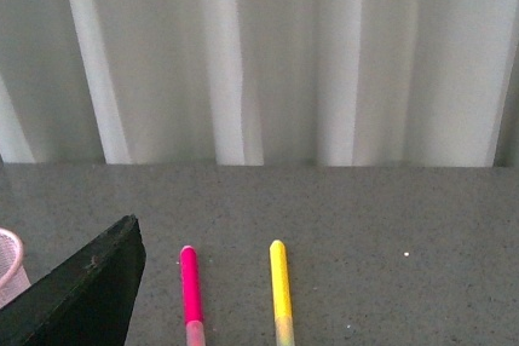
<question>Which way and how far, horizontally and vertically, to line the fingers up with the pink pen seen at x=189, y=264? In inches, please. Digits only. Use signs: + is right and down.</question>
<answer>(-4.4, +11.3)</answer>
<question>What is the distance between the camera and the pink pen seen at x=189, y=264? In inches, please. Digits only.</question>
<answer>18.7</answer>
